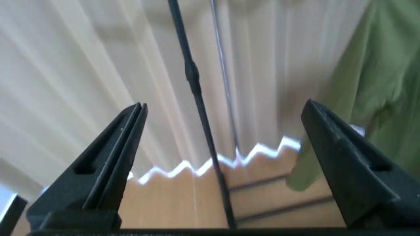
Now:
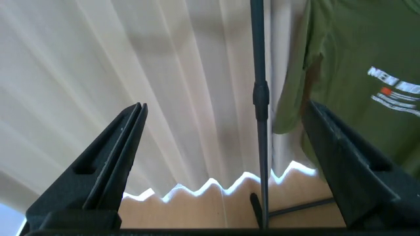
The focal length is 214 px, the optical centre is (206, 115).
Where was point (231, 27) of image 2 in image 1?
[183, 20]
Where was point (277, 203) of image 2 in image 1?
[242, 181]
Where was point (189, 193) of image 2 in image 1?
[164, 175]
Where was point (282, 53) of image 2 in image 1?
[227, 42]
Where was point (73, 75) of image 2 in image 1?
[47, 62]
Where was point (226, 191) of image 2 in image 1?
[196, 171]
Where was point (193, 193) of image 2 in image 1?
[168, 174]
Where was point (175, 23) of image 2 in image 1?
[133, 16]
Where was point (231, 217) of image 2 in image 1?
[201, 194]
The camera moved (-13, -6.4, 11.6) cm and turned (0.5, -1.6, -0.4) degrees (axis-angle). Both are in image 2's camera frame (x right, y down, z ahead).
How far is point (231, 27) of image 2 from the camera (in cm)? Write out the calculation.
Same point in image 1: (183, 20)
Lens distortion: small
Corrected for the turn = (183, 20) rotated by (-0.5, 1.6, 0.4) degrees = (190, 22)
Shift in x = 190 - 231 = -41 px
Pixels from centre = 190 - 206 = -16 px
Depth = (focal length * move right - pixels from centre * move ahead) / shift = (214 * (-13) - (-16) * 11.6) / (-41) = (-2782 - (-185.6)) / (-41) = -2596.4 / (-41) = 63.3 cm
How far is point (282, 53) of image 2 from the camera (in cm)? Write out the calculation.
Same point in image 1: (227, 42)
Lens distortion: small
Corrected for the turn = (227, 42) rotated by (-0.5, 1.6, 0.4) degrees = (233, 44)
Shift in x = 233 - 282 = -49 px
Pixels from centre = 233 - 206 = 27 px
Depth = (focal length * move right - pixels from centre * move ahead) / shift = (214 * (-13) - 27 * 11.6) / (-49) = (-2782 - 313.2) / (-49) = -3095.2 / (-49) = 63.2 cm
